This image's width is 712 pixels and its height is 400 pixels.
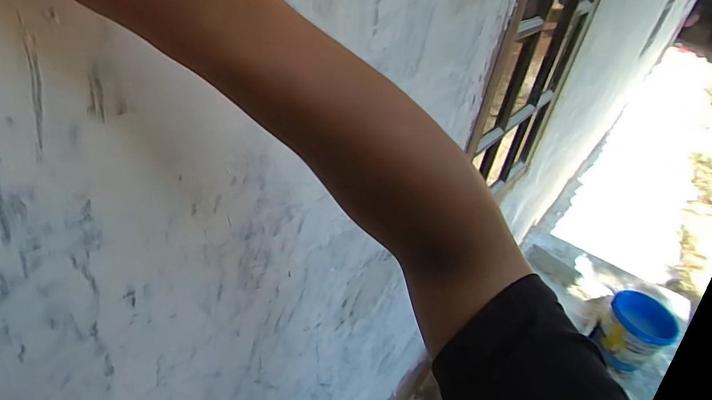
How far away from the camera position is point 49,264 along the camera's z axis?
0.790ft

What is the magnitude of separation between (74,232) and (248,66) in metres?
0.149

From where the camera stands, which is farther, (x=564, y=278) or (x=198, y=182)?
(x=564, y=278)

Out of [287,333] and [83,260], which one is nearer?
[83,260]

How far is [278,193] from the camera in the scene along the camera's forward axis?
381 millimetres

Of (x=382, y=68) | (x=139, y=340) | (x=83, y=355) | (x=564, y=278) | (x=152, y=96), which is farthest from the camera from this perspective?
(x=564, y=278)

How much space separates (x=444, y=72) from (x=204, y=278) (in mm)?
376

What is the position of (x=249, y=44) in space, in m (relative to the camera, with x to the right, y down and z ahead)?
(-0.045, -0.066, 0.180)

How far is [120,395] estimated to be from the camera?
0.339 meters

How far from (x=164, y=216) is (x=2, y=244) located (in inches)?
3.54

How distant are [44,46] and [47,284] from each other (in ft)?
0.440

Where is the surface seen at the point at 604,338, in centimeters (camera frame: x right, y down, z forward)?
(73.1, 40.7, 125.7)

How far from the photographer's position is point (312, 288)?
1.720 feet

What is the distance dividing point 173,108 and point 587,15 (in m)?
1.121

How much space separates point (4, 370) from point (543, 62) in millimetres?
1111

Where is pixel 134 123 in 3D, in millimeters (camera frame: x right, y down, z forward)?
(-125, -43, 242)

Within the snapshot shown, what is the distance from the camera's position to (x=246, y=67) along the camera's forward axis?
0.604ft

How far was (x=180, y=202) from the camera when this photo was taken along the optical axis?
295 mm

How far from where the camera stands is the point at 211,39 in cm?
17.5

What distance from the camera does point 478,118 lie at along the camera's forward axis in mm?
749

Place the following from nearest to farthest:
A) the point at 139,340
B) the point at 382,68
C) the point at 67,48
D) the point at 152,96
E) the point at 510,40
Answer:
the point at 67,48, the point at 152,96, the point at 139,340, the point at 382,68, the point at 510,40

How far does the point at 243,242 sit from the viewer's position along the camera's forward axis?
0.376 metres
